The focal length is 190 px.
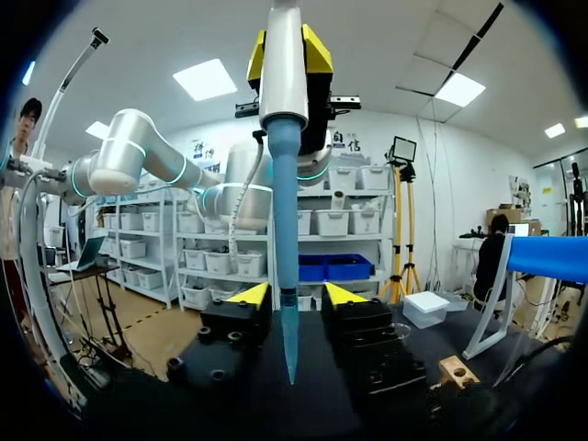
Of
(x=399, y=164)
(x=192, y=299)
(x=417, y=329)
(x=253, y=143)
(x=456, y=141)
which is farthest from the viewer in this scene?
(x=456, y=141)

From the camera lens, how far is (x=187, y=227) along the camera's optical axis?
1.91 meters

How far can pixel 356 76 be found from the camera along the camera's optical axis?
1.66 metres

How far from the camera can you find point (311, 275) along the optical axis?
5.634 feet

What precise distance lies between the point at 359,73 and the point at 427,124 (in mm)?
1472

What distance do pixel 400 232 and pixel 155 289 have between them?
3114 mm

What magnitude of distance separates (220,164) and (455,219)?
3.44m

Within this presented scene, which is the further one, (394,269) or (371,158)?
(371,158)

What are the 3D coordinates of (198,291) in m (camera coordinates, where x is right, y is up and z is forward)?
(-1.063, -0.827, 1.769)

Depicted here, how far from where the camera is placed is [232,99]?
207.4 centimetres

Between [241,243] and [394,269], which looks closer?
[394,269]

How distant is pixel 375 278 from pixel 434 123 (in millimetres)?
2516

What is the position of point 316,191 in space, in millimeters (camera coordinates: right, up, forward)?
(172, 216, 1796)

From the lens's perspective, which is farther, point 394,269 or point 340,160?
point 340,160

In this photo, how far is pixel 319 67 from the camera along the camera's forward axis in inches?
4.54

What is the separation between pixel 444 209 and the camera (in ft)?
7.07

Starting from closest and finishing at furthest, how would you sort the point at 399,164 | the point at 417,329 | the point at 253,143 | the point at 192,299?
the point at 253,143
the point at 417,329
the point at 399,164
the point at 192,299

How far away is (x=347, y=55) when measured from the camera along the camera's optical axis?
1.35m

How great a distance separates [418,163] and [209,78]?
2791 millimetres

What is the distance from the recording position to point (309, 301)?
5.925 feet

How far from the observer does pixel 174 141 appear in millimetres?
2583

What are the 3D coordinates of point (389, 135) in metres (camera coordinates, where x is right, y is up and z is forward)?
(1.242, 1.080, 2.283)

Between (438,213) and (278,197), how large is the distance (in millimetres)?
2846
